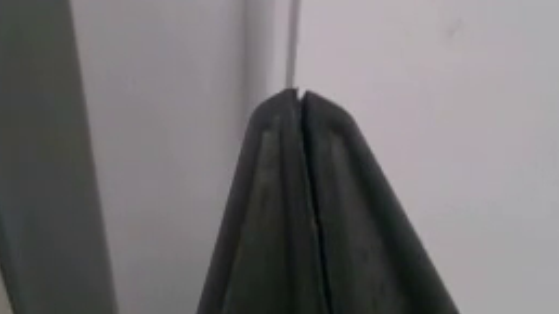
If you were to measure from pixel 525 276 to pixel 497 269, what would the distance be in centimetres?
2.5

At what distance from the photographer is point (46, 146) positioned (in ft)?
1.95

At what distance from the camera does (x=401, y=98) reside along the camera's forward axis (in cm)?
43.0

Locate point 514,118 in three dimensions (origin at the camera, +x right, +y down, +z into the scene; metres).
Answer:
(0.146, -0.024, 0.446)

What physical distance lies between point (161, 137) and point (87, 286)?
0.584ft

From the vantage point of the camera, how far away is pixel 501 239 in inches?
20.04

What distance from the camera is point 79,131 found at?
71.0 centimetres

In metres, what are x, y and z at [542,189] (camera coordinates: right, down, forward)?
(0.176, 0.022, 0.484)

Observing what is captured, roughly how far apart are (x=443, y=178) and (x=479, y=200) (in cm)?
3.5

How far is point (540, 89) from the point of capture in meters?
0.43

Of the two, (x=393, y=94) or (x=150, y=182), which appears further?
(x=150, y=182)

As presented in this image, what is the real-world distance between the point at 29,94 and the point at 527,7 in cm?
36.7

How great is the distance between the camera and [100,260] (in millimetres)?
812

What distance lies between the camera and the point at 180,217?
837 millimetres

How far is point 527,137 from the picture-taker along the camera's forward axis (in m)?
0.46

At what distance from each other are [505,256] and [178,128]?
14.75 inches

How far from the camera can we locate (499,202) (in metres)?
0.49

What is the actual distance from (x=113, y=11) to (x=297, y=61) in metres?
0.33

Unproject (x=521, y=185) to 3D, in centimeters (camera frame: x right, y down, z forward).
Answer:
(16.1, 1.9, 48.1)

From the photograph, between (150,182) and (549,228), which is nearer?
(549,228)
